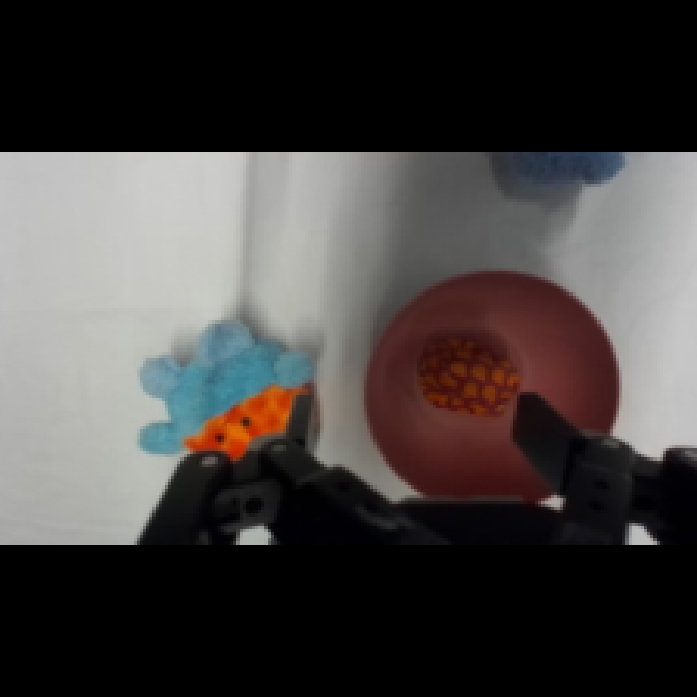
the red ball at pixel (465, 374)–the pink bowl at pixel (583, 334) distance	8.8 centimetres
